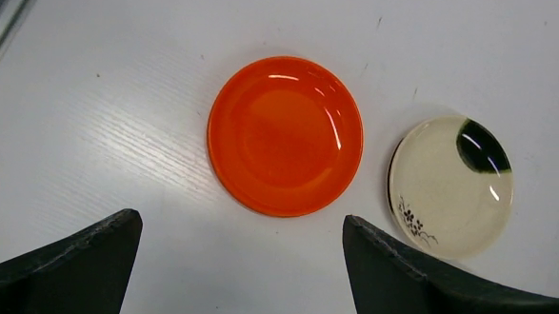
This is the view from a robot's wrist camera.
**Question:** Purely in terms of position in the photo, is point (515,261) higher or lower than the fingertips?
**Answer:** lower

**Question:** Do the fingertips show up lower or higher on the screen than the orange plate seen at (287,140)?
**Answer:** lower

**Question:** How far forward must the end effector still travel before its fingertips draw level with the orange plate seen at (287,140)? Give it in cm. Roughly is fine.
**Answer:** 18 cm

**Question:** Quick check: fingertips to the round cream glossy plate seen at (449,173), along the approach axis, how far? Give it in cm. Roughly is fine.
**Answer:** 18 cm

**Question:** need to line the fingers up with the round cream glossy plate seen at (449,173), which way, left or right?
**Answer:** right

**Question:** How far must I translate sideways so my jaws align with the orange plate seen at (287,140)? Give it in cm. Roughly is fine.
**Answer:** 4 cm to the right

